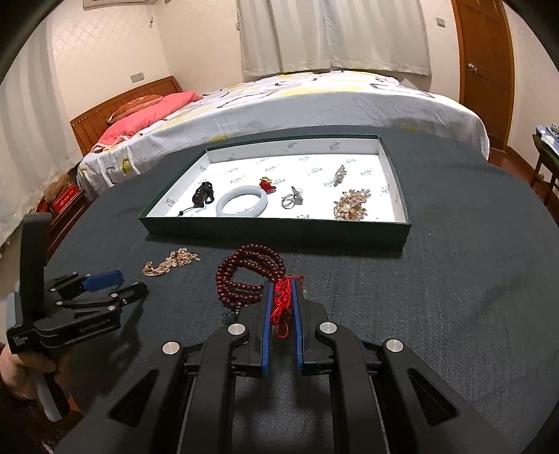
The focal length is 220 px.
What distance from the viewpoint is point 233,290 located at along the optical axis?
0.18m

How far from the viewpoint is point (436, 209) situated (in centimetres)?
20.8

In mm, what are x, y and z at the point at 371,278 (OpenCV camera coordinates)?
(76, 38, 170)

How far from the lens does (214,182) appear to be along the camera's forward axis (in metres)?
0.34

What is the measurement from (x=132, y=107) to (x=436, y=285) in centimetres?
173.3

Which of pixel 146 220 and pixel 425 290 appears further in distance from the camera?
pixel 146 220

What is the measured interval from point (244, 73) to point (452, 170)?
6.640 feet

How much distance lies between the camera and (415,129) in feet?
1.44

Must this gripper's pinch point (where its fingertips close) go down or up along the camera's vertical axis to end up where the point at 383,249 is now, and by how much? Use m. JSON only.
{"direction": "up", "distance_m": 0.023}

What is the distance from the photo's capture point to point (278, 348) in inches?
5.65

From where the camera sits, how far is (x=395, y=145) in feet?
1.19

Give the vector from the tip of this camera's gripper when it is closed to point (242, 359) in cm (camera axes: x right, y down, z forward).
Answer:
(-1.5, 0.7, -6.5)

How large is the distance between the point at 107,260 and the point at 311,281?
31.7 cm

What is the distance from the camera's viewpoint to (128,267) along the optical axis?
23.7cm

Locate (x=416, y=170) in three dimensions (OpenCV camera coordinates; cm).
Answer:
(20.4, -9.7, 27.1)

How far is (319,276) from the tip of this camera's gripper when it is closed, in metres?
0.06

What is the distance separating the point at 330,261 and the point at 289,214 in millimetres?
80

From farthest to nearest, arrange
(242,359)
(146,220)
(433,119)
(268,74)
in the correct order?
(268,74) → (433,119) → (146,220) → (242,359)

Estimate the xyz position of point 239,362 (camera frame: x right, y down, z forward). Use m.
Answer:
(-0.014, 0.043, 0.063)

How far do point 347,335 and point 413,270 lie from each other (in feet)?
0.43

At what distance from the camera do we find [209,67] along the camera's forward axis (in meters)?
1.57

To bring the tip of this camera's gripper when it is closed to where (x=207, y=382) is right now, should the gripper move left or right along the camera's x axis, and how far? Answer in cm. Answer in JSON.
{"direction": "left", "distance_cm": 2.3}

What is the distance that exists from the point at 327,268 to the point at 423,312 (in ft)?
0.31

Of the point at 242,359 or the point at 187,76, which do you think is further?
the point at 187,76

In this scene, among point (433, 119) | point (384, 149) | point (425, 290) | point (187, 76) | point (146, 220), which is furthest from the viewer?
point (187, 76)

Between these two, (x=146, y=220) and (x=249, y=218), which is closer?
(x=249, y=218)

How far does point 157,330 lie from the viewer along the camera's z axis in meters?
0.17
